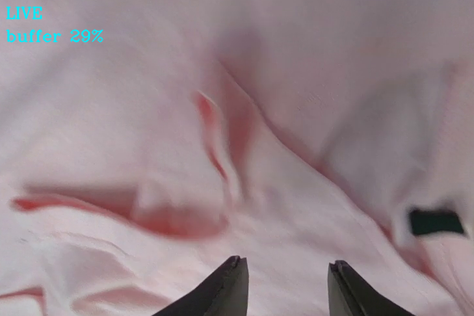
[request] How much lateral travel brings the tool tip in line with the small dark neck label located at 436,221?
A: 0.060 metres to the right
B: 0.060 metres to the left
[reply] A
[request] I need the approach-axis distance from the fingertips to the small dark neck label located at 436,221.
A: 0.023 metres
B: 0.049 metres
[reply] A
